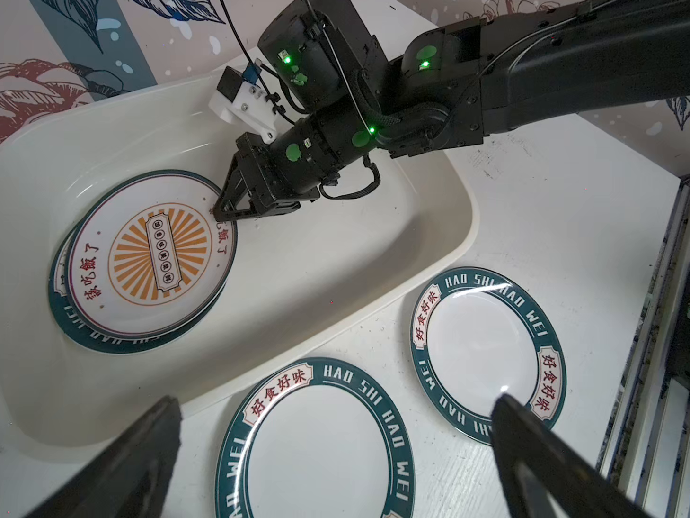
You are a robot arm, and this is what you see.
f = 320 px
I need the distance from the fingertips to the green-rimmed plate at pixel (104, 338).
32.2 centimeters
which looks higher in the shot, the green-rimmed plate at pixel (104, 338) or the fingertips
the green-rimmed plate at pixel (104, 338)
